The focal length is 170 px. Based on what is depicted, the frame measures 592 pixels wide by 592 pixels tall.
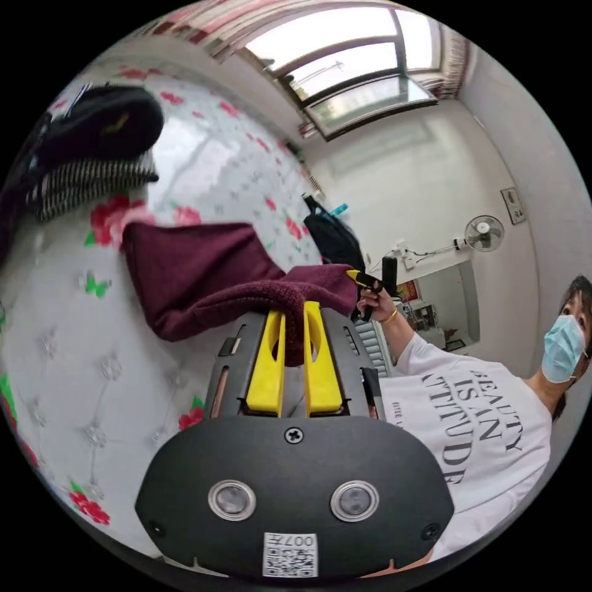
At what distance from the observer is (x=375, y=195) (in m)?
1.715

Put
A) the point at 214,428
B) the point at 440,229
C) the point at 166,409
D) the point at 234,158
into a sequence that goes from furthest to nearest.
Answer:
the point at 440,229, the point at 234,158, the point at 166,409, the point at 214,428

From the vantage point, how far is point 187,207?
0.363m

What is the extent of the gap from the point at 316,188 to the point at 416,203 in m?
1.201

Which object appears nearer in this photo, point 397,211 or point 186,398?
point 186,398

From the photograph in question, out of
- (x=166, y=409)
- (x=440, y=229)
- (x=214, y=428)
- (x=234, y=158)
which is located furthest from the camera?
(x=440, y=229)

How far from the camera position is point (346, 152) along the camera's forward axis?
1638mm

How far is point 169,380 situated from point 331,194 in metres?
2.341

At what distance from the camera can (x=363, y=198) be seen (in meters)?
1.785

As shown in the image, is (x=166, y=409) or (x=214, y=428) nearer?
(x=214, y=428)

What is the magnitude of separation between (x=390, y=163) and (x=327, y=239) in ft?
5.021

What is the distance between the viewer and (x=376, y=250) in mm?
1917

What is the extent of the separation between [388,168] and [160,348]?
2471 millimetres

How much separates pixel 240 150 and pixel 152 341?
3.209 feet

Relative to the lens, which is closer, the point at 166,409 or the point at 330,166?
the point at 166,409

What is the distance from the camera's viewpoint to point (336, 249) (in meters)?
1.191

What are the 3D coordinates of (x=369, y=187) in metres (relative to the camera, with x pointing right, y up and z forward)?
(0.841, 1.369, 1.711)

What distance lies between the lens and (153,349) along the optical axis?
0.219m

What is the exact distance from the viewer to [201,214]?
40.2cm

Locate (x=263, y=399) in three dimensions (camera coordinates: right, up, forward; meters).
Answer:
(-0.014, -0.039, 0.063)

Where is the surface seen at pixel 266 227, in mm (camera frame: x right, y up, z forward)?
(-136, 305, 674)

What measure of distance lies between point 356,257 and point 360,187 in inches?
47.67

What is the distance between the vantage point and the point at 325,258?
1164 mm
